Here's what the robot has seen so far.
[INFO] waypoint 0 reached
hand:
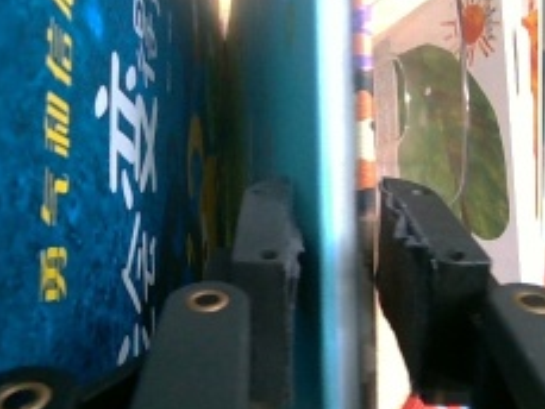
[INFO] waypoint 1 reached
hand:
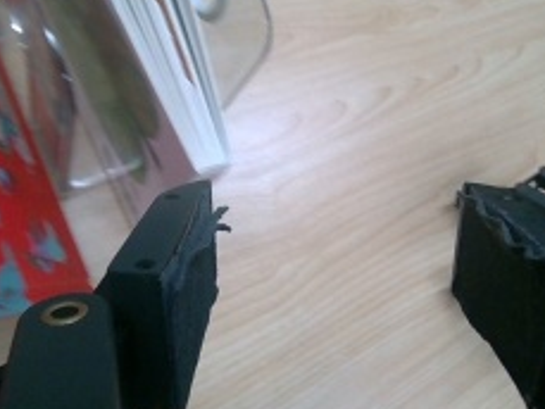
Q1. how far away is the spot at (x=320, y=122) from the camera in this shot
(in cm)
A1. The distance from the camera to the spot at (x=320, y=122) is 38.5 centimeters.

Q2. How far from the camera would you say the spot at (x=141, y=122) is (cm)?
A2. The depth of the spot at (x=141, y=122) is 21.9 centimeters.

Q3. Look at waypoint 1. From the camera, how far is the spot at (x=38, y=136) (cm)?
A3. Measured from the camera, the spot at (x=38, y=136) is 30.1 centimeters away.

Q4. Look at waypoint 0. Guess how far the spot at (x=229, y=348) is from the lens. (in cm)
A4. The distance from the camera to the spot at (x=229, y=348) is 6.3 centimeters.

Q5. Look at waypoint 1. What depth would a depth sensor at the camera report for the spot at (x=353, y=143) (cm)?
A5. The camera is separated from the spot at (x=353, y=143) by 39.2 centimeters.

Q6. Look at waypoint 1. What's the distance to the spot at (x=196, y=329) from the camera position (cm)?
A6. The distance between the lens and the spot at (x=196, y=329) is 8.8 centimeters.

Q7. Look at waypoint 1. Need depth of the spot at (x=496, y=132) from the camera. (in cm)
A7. The depth of the spot at (x=496, y=132) is 45.9 centimeters.

